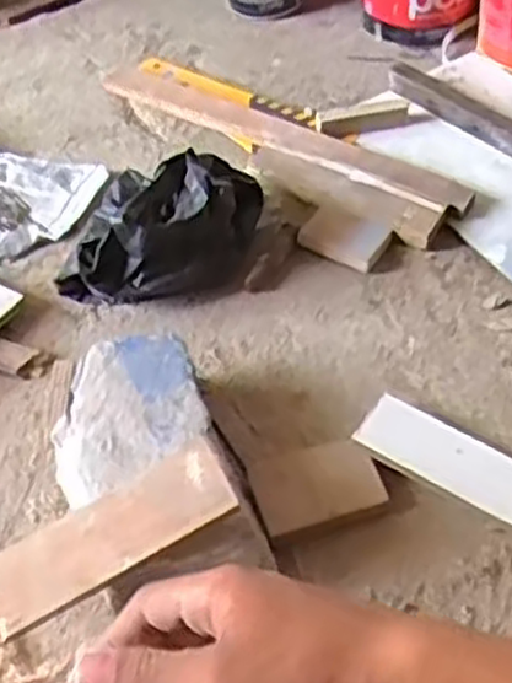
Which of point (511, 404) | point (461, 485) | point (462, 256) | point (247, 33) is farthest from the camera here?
point (247, 33)

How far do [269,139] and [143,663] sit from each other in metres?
0.709

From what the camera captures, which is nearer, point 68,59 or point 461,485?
point 461,485

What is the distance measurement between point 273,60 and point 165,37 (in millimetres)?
158

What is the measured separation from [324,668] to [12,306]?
1.899 feet

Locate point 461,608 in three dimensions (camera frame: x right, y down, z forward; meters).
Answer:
(0.149, 0.192, 0.671)

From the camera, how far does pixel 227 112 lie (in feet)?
3.318

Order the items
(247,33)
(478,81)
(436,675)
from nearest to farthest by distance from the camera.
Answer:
(436,675)
(478,81)
(247,33)

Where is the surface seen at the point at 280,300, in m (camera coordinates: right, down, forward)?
(0.023, -0.039, 0.852)

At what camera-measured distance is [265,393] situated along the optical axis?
2.582 ft

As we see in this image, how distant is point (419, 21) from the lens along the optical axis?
106.6cm

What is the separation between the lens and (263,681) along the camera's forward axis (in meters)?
0.335

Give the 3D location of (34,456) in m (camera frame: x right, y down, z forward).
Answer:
(-0.183, 0.094, 0.766)

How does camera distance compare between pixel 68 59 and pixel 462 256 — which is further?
pixel 68 59

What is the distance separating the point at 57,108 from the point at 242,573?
0.792 m

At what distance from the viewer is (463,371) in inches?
31.14

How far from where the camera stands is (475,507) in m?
0.701

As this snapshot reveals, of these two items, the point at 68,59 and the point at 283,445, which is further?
the point at 68,59

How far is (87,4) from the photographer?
119.9 centimetres

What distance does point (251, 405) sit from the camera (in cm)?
78.3

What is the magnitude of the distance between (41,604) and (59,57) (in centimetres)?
74.3

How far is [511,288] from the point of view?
85.4 cm

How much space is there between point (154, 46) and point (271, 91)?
0.187 metres
